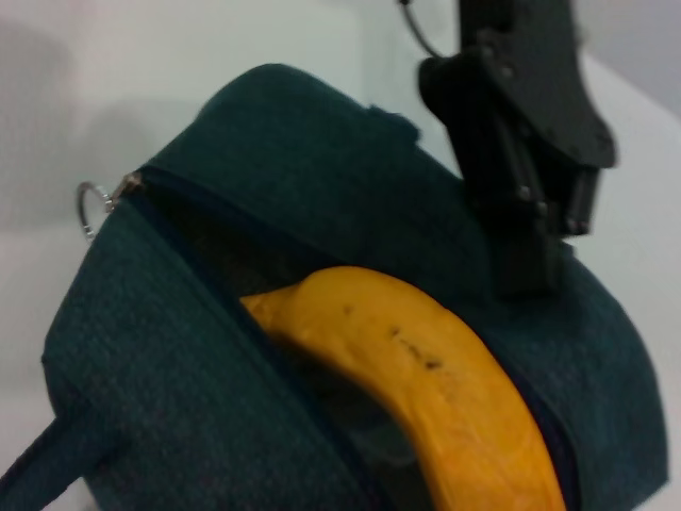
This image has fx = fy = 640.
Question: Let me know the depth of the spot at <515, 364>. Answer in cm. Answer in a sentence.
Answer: The depth is 18.8 cm.

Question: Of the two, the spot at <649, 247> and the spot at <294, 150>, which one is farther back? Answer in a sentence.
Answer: The spot at <649, 247>, it's more distant.

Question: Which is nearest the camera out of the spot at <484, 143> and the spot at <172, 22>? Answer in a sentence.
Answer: The spot at <484, 143> is in front.

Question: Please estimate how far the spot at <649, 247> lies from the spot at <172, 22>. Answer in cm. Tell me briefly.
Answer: 51.7 cm

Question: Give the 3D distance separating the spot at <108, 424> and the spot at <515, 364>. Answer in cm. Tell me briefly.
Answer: Best guess: 12.1 cm.

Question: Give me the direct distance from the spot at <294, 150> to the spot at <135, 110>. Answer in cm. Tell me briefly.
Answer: About 24.4 cm, straight-line.

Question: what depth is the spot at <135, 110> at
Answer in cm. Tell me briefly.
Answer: Roughly 42.2 cm.

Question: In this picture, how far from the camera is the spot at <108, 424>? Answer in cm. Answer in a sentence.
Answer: It's about 19.1 cm away.

